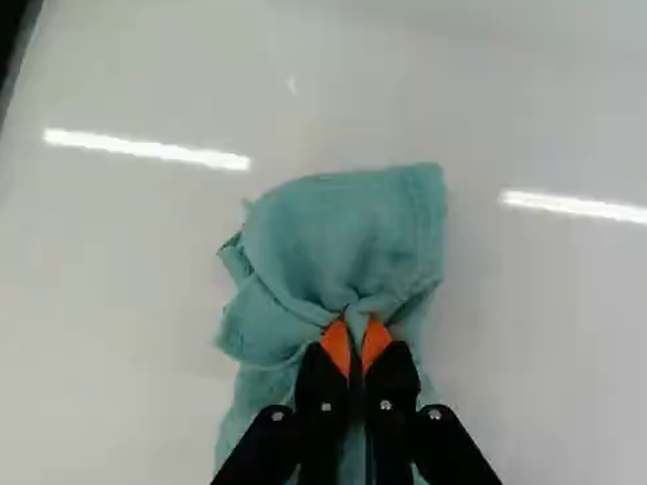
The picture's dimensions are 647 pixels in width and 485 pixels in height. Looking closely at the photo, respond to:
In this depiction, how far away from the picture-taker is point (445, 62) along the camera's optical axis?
0.799 feet

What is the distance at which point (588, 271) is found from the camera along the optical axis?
0.639 ft

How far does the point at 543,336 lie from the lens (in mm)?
188

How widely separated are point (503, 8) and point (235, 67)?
20.6 centimetres

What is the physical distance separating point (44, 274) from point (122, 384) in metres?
0.096

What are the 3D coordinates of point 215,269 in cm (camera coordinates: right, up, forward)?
(-7.2, -1.9, 22.4)

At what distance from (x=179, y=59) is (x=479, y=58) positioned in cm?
22.4

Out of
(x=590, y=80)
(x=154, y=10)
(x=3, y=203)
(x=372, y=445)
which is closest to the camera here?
(x=372, y=445)

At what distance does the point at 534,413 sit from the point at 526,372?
0.026 metres

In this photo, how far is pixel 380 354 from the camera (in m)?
0.134

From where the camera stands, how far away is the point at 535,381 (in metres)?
0.182

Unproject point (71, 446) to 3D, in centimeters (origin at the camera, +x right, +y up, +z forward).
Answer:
(-16.5, -13.4, 20.8)

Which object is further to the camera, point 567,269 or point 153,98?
point 153,98

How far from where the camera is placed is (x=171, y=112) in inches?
10.09

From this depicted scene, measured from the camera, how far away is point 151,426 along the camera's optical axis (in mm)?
205

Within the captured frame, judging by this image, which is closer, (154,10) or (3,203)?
(3,203)

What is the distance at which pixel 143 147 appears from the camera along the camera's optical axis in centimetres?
25.2

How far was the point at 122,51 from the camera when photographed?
0.272 metres

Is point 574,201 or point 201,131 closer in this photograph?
point 574,201

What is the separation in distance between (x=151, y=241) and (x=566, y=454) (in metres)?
0.304

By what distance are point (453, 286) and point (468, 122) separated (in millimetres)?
119

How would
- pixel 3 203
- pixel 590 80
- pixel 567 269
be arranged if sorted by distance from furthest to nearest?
pixel 3 203 → pixel 590 80 → pixel 567 269

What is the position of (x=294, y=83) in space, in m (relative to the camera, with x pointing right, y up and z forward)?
(-0.020, 0.116, 0.252)
